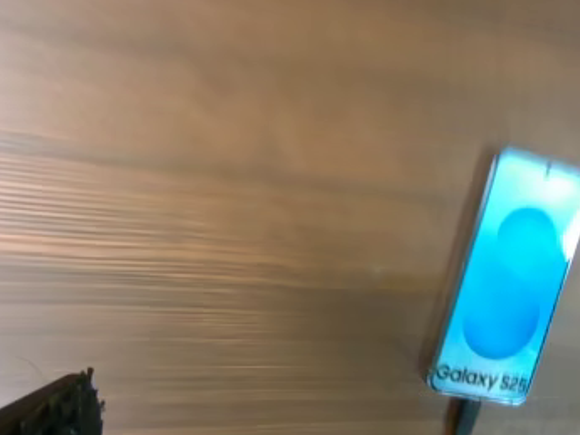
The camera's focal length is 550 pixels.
Projected onto the approach axis, the distance from the fingertips to the phone near (538, 190) comes to 22.4 cm.
Taken left-right from the claw, the phone near (538, 190) is located 10.2 cm right.
